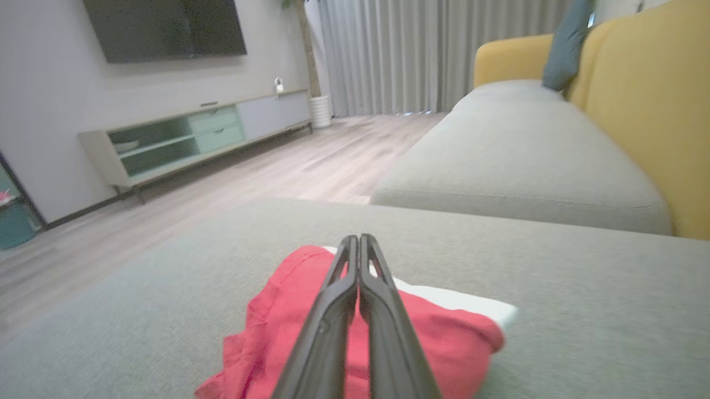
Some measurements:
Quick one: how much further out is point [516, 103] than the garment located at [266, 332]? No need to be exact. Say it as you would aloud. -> One hundred two centimetres
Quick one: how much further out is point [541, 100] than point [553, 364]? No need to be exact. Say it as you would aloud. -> One hundred five centimetres
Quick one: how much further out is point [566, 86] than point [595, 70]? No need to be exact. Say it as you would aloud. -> Thirty-six centimetres
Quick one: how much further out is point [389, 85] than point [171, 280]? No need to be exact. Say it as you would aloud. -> Three hundred twenty-six centimetres
